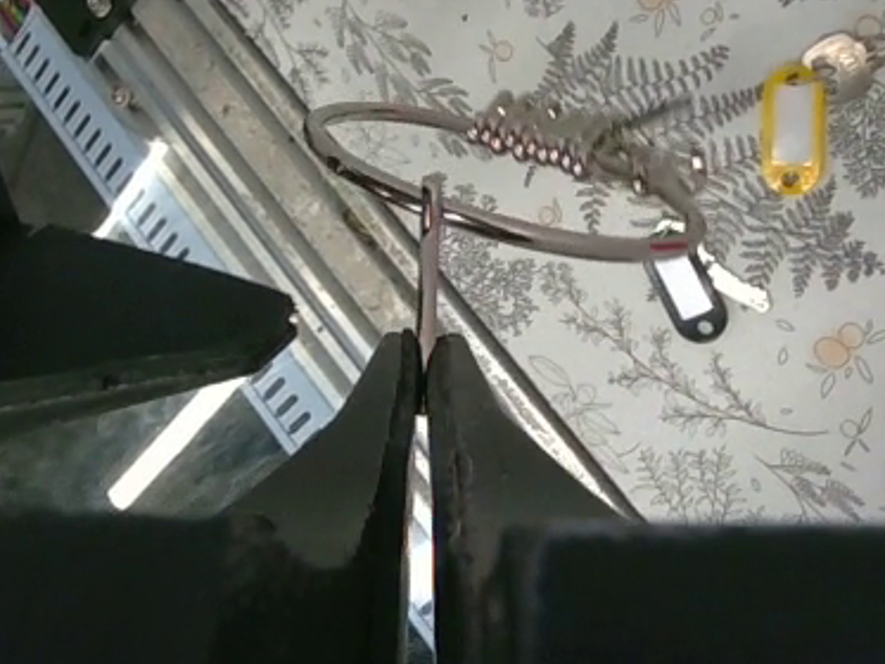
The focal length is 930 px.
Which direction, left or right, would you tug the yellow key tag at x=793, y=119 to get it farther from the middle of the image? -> Right.
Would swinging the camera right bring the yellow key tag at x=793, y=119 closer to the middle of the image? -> Yes.
